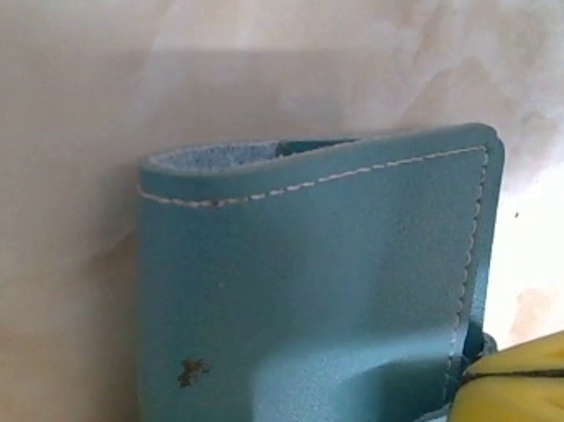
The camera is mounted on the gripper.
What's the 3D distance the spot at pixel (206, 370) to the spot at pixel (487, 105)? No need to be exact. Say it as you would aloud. four inches
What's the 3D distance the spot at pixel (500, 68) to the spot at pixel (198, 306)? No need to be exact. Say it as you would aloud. four inches
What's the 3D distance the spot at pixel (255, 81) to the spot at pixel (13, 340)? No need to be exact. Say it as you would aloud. two inches
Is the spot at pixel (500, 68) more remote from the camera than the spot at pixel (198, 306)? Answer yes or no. yes
